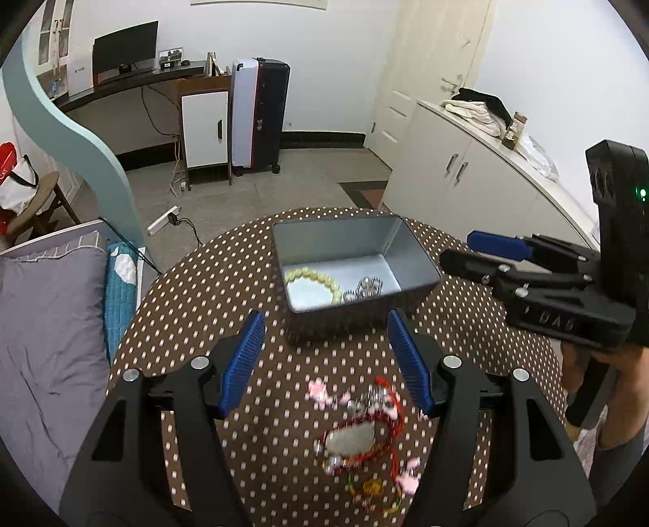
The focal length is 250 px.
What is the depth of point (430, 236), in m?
0.358
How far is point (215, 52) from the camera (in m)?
1.251
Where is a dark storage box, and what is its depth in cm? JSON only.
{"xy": [350, 249], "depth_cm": 28.4}
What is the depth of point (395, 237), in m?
0.277
